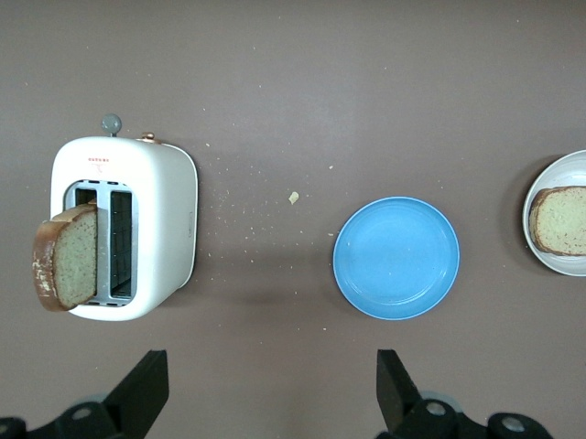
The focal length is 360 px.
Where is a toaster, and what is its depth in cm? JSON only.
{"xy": [141, 180], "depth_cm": 40.5}
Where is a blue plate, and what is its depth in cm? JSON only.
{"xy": [396, 251], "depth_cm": 57.2}
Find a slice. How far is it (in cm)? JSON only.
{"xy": [64, 251], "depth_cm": 36.1}
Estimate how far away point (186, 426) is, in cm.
62.3
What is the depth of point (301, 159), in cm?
55.9
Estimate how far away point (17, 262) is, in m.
0.587
